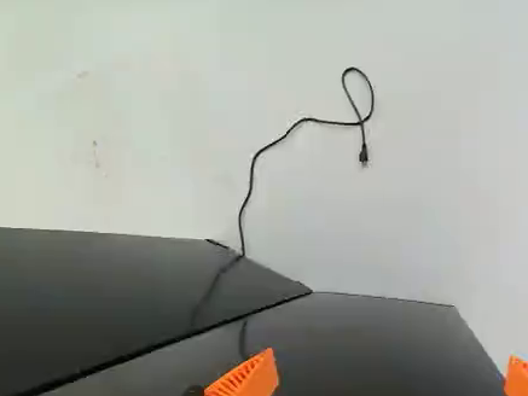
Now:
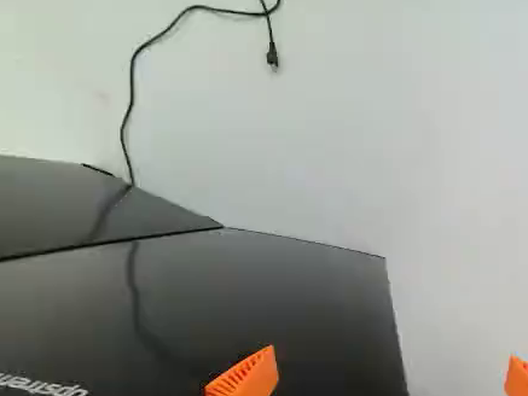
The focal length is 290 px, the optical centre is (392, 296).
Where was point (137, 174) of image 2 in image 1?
[247, 247]
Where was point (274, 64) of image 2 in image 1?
[366, 161]
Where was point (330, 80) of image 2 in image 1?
[410, 171]
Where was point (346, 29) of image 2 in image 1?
[425, 131]
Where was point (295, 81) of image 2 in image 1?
[385, 174]
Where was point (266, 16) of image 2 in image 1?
[360, 124]
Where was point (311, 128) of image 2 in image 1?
[392, 209]
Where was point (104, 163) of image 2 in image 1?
[223, 238]
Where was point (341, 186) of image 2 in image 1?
[415, 256]
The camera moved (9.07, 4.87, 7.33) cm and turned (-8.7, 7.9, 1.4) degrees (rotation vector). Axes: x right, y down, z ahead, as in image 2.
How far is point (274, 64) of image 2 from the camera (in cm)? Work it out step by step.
In image 1: (366, 161)
Lens distortion: small
Corrected for the turn = (366, 161) rotated by (8.7, -7.9, -1.4) degrees = (316, 100)
Shift in x = 316 − 274 = 42 px
Pixels from centre = 316 − 392 = -76 px
Depth = (focal length × move right − pixels from centre × move ahead) / shift = (290 × 9.07 − (-76) × 7.33) / 42 = (2630.3 − (-557.08)) / 42 = 3187.38 / 42 = 75.9 cm
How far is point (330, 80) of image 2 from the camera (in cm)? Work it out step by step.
In image 1: (410, 171)
Lens distortion: small
Corrected for the turn = (410, 171) rotated by (8.7, -7.9, -1.4) degrees = (366, 114)
Shift in x = 366 − 330 = 36 px
Pixels from centre = 366 − 392 = -26 px
Depth = (focal length × move right − pixels from centre × move ahead) / shift = (290 × 9.07 − (-26) × 7.33) / 36 = (2630.3 − (-190.58)) / 36 = 2820.88 / 36 = 78.4 cm
